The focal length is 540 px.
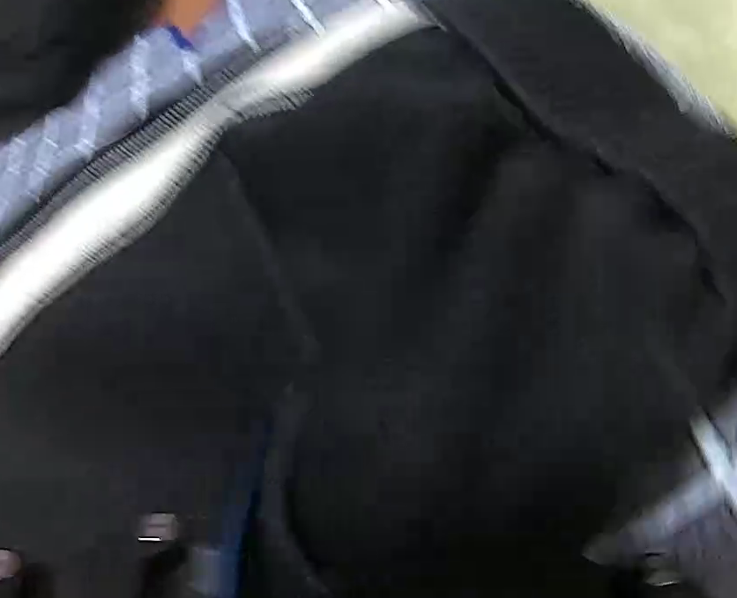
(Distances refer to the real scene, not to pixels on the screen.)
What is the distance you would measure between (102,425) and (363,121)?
0.432 ft

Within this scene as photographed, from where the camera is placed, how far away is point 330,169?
0.547 feet

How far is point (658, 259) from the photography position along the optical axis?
12.2 centimetres

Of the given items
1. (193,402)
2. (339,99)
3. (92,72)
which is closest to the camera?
(193,402)

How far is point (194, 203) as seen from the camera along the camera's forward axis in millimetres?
187

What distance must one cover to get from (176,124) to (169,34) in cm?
22.5

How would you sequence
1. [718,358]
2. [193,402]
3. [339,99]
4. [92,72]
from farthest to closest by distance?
[92,72] > [339,99] > [193,402] > [718,358]

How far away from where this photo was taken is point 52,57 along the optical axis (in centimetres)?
34.3

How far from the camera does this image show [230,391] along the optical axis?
0.497 feet

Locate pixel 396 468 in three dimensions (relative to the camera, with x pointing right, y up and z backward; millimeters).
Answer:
(7, -39, -121)

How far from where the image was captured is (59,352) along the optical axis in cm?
18.4

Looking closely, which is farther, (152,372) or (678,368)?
(152,372)

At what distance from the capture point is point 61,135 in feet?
1.120

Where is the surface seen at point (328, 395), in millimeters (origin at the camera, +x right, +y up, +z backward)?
(-10, -25, -138)

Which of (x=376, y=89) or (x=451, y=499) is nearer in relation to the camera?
(x=451, y=499)

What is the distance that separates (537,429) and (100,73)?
42.6cm

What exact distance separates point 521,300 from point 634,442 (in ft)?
0.145

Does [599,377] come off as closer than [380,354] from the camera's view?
Yes

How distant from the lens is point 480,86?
0.159 meters

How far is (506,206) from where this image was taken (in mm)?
142

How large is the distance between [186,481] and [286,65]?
0.511ft

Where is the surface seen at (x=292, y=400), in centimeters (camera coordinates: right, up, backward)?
(-2.0, -2.7, -14.2)

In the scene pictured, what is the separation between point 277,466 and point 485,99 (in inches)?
4.75
